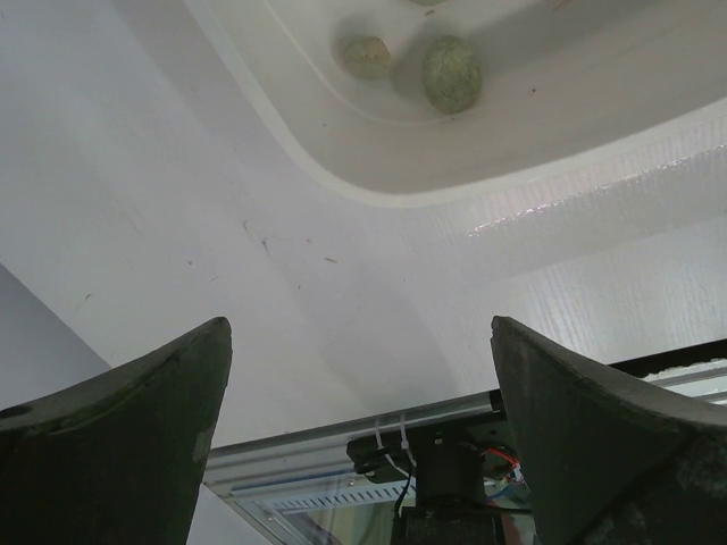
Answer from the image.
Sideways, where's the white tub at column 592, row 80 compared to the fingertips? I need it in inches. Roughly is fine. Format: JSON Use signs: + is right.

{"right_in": 5}

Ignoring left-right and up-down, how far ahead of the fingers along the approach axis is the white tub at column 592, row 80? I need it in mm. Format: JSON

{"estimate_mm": 132}

